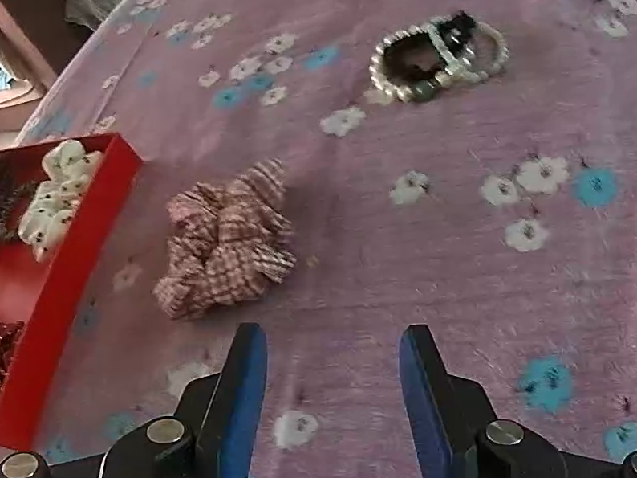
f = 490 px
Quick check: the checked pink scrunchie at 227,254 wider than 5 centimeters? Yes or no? Yes
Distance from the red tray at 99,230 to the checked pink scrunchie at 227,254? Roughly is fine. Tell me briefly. That's roughly 14 centimeters.
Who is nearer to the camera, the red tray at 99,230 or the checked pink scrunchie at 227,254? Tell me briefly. The nearer one is the checked pink scrunchie.
